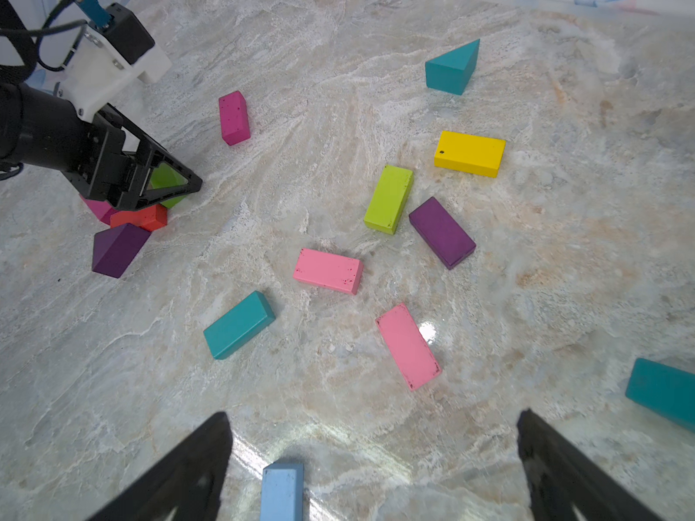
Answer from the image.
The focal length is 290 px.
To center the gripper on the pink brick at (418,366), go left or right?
My answer: right.
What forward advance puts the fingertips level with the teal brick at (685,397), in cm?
Something like 7.2 centimetres.
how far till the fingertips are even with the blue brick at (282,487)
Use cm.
6.3 centimetres forward.
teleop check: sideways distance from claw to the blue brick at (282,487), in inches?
About 2.9 inches left.
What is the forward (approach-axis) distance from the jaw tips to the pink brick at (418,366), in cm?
10.9 centimetres.
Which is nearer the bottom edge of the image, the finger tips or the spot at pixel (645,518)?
The spot at pixel (645,518) is closer to the bottom edge than the finger tips.
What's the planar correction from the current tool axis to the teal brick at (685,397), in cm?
To line the gripper up with the teal brick at (685,397) in its own frame, it should move 19.9 centimetres right and 7.1 centimetres down.
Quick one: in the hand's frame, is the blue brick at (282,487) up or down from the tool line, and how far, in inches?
The up/down move of the end effector in its own frame that lines it up with the blue brick at (282,487) is 6.1 inches down.
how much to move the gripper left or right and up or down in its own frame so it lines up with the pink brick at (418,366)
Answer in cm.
Move the gripper 3.0 centimetres right and 8.4 centimetres down.
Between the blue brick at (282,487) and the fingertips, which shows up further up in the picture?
In the picture, the fingertips appear further up.
